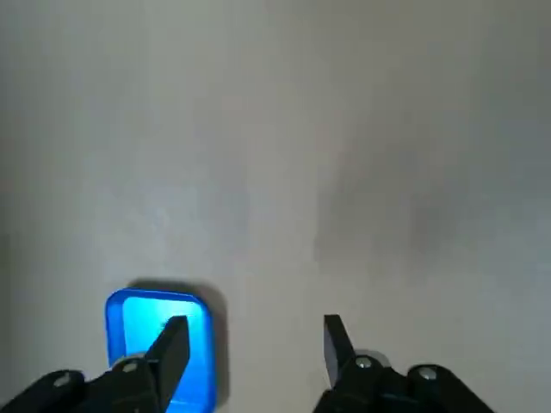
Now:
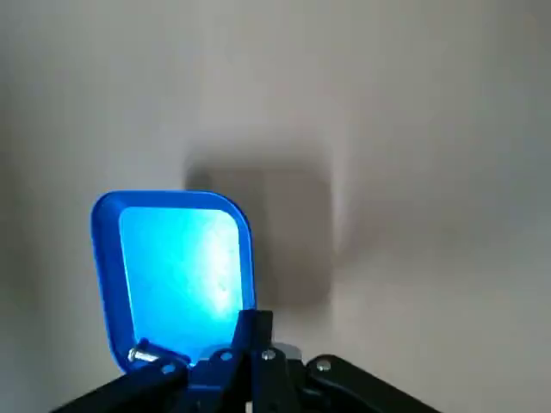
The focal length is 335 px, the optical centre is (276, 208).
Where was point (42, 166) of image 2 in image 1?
[23, 222]
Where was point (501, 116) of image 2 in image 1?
[378, 223]
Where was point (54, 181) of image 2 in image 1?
[32, 235]
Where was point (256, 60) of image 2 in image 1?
[209, 163]
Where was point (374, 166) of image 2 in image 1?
[292, 249]
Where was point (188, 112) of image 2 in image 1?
[154, 194]
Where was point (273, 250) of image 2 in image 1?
[215, 306]
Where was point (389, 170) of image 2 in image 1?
[303, 253]
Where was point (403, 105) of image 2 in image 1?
[313, 208]
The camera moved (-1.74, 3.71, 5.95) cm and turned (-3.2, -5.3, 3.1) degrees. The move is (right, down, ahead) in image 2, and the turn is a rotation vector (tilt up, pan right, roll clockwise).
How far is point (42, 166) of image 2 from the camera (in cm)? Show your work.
Match in image 1: (23, 222)
Lens distortion: small
With the camera's turn undone = (23, 222) rotated by (3.2, 5.3, -3.1) degrees = (70, 215)
Shift in y = 215 - 166 = 49 px
Pixels from centre = 215 - 208 = 7 px
Depth = (focal length * move down - pixels from centre * move ahead) / shift = (335 * 3.71 - 7 * 5.95) / 49 = (1242.85 - 41.65) / 49 = 1201.2 / 49 = 24.5 cm
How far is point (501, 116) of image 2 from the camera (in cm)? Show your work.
Match in image 1: (378, 223)
Lens distortion: small
With the camera's turn undone = (378, 223) rotated by (3.2, 5.3, -3.1) degrees = (413, 198)
Shift in x = 413 - 501 = -88 px
Pixels from centre = 413 - 276 = 137 px
Depth = (focal length * move right - pixels from centre * move ahead) / shift = (335 * (-1.74) - 137 * 5.95) / (-88) = (-582.9 - 815.15) / (-88) = -1398.05 / (-88) = 15.9 cm
